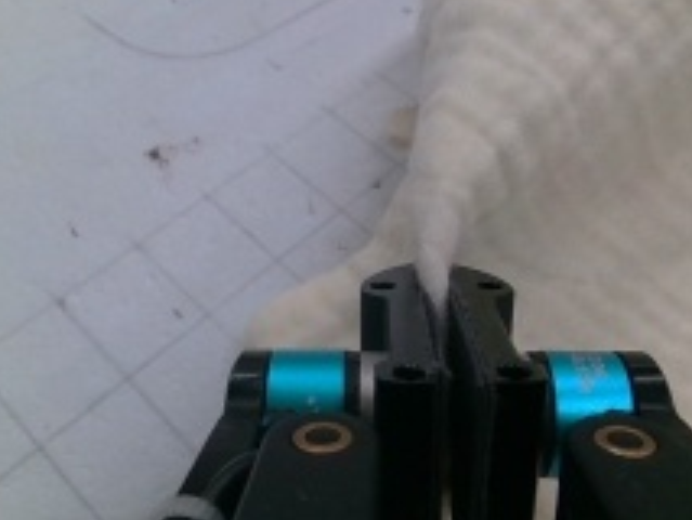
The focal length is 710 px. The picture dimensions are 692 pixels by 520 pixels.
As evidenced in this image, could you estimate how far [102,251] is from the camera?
6.01 inches

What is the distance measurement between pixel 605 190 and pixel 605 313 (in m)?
0.03

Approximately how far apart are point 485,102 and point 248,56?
85 millimetres

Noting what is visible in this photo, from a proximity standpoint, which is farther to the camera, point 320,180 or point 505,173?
point 320,180

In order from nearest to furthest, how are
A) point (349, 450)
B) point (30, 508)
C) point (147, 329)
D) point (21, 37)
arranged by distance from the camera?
point (349, 450)
point (30, 508)
point (147, 329)
point (21, 37)

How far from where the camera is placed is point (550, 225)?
140mm

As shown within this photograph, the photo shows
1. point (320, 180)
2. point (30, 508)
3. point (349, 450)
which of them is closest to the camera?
point (349, 450)

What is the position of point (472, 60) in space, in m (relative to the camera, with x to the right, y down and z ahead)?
(0.023, -0.037, 0.131)

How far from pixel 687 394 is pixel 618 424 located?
0.07 meters

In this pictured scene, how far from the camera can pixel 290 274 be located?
15.2 cm

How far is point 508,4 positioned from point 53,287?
0.11 meters

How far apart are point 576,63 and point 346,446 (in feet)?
0.32

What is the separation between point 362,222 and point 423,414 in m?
0.09

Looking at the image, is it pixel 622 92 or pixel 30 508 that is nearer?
pixel 30 508

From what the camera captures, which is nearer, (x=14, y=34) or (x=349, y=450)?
(x=349, y=450)

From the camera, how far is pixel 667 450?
67 mm

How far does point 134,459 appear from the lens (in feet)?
0.42

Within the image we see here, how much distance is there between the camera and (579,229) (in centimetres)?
14.7

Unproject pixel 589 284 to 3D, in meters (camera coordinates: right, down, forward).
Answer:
(0.050, 0.005, 0.144)

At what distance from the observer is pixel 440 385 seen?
0.258 ft

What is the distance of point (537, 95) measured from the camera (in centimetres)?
12.9

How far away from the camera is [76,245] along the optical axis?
0.15 m

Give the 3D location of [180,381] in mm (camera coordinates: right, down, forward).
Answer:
(-32, 24, 136)
